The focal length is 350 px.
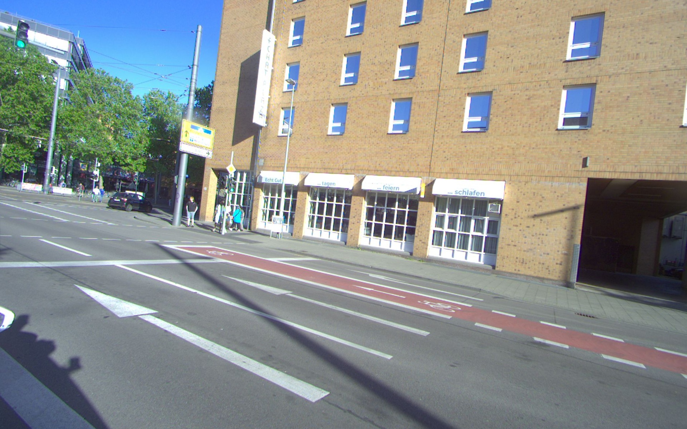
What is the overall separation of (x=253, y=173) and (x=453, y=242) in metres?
14.3

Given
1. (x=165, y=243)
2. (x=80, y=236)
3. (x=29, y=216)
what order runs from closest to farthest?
(x=80, y=236)
(x=165, y=243)
(x=29, y=216)

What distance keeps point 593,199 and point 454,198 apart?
9531 millimetres

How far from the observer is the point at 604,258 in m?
24.7

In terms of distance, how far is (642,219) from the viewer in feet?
84.5

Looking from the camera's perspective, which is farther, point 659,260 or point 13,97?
point 13,97

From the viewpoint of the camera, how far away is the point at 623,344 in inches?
270

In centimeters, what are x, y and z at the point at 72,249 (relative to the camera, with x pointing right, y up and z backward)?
(-680, -62, -879)

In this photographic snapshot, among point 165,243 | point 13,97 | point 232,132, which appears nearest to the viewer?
point 165,243

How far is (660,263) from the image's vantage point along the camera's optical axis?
29183 mm

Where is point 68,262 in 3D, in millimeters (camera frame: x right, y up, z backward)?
(-5742, -761, -7328)

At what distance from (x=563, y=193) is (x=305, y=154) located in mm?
13617

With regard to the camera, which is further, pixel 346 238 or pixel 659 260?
pixel 659 260

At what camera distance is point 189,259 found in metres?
9.82

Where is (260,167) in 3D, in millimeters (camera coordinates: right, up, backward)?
(-5569, 3584, -23279)

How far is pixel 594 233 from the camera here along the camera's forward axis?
89.9 ft

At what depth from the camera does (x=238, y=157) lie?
2455 centimetres

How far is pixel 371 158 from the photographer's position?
1905 cm

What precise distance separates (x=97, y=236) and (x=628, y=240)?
3263 cm

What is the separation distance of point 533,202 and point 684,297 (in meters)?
7.09

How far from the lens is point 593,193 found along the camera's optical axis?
18.2 m

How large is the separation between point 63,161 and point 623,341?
291 ft

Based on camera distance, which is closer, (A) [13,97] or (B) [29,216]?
(B) [29,216]
